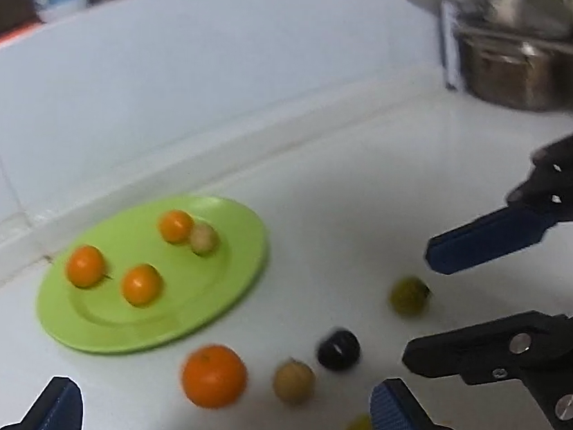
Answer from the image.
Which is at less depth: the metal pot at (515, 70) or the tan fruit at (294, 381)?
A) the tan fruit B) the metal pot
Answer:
A
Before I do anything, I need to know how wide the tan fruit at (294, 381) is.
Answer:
1.0 inches
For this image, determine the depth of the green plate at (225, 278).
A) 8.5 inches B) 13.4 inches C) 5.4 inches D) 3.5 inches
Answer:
B
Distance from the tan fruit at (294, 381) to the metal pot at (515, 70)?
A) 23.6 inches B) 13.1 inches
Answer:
A
